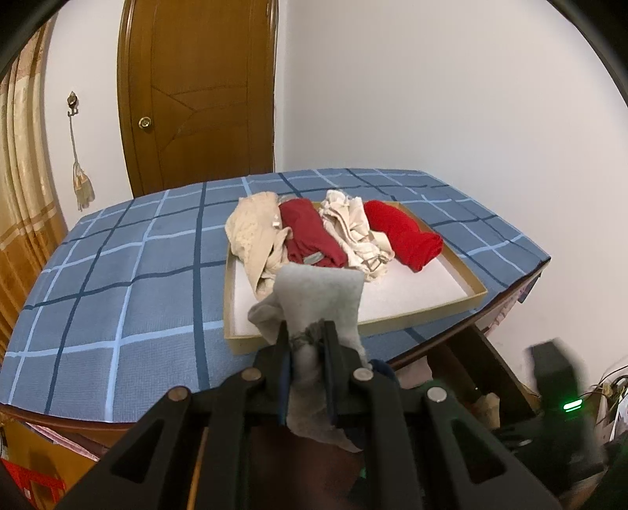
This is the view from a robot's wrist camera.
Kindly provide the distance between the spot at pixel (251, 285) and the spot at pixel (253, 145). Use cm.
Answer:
~130.8 cm
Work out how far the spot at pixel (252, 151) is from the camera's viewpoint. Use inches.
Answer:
~51.9 in
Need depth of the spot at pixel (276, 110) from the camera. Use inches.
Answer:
~49.5 in
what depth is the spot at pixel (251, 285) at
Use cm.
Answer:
~27.4 cm
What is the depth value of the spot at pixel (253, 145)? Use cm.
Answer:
~129.8 cm
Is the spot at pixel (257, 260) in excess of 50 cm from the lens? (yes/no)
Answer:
no
